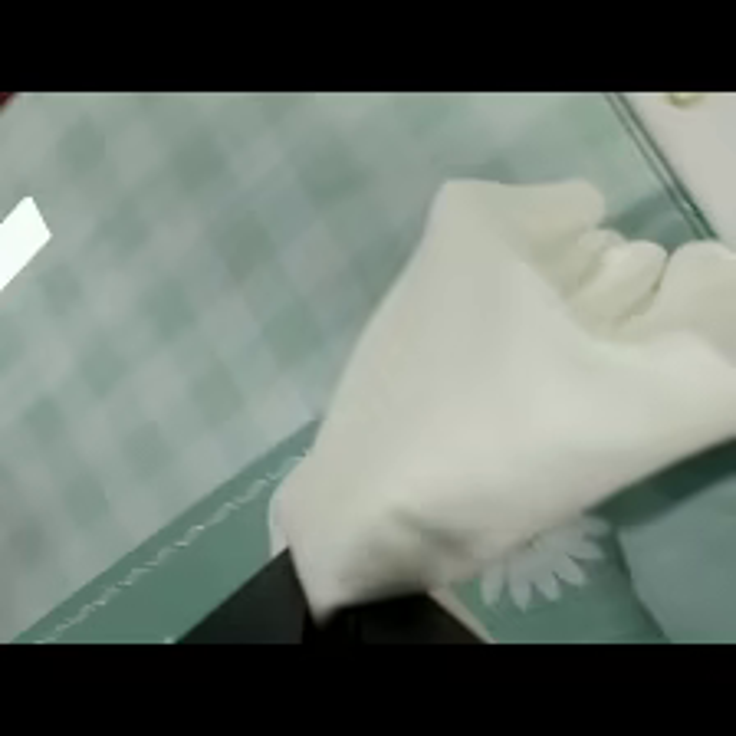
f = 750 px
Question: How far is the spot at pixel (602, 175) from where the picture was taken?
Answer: approx. 17.8 inches

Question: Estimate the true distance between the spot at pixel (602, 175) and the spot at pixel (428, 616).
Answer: approx. 15.3 inches

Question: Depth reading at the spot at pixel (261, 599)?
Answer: approx. 5.9 inches

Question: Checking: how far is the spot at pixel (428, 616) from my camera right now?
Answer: approx. 5.6 inches

